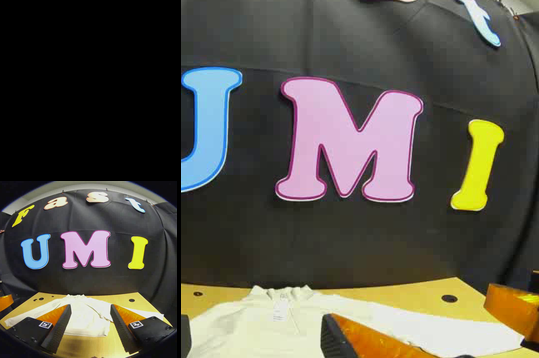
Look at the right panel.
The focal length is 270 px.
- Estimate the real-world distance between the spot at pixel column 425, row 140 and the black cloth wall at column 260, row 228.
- 48 cm
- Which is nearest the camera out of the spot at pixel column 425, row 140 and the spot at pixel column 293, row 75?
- The spot at pixel column 293, row 75
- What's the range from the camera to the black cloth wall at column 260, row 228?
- 59 cm
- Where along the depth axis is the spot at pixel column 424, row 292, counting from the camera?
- 76 cm
